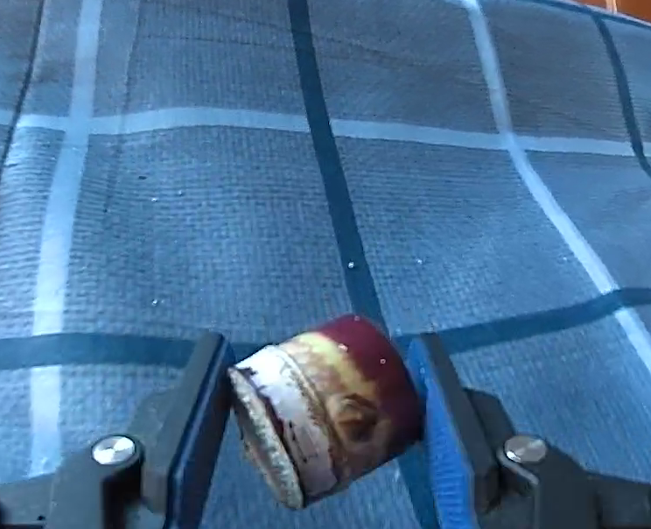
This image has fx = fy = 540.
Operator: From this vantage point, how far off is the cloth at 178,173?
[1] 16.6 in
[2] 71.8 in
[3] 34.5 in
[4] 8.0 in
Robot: 4
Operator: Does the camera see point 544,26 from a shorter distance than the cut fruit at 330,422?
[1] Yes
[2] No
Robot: 2
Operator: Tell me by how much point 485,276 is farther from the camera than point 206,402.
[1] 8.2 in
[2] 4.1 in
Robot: 2
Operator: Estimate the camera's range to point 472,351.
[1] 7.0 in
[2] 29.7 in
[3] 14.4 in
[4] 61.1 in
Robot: 1
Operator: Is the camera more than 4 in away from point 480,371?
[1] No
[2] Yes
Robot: 2
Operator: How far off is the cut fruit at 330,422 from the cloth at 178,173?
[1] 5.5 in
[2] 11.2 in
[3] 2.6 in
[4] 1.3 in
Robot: 1
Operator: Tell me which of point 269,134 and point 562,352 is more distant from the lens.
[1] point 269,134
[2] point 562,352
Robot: 1
